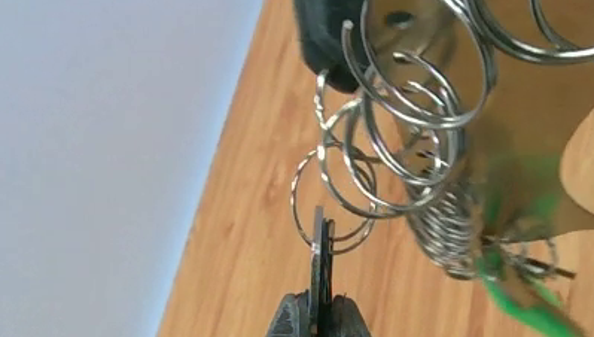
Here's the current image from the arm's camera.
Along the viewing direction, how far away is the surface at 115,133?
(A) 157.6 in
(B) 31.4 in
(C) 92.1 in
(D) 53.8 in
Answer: (B) 31.4 in
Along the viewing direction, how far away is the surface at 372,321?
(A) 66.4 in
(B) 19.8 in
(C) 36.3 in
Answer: (B) 19.8 in
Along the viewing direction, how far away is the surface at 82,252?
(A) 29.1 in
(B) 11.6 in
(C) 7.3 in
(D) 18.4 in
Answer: (A) 29.1 in
